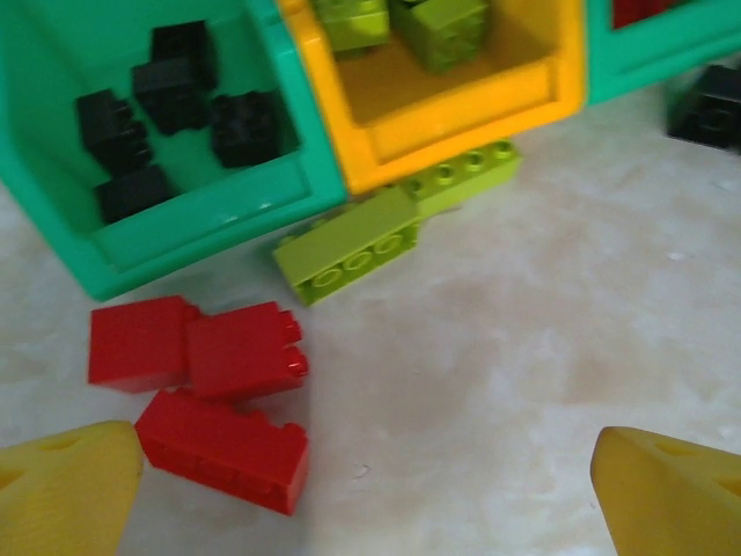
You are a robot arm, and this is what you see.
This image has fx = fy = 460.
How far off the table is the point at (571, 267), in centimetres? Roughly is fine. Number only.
0
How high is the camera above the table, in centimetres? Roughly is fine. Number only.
21
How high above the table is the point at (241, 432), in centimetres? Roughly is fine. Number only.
3
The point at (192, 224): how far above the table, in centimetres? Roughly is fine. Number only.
4
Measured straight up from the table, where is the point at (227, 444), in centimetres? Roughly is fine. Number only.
3
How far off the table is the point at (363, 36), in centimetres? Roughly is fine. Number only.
3
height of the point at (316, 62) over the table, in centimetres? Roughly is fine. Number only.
7
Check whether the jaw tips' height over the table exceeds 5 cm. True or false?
true
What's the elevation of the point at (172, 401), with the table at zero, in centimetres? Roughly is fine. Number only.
3
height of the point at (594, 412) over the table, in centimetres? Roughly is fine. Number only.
0
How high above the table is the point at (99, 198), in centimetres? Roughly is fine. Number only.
3
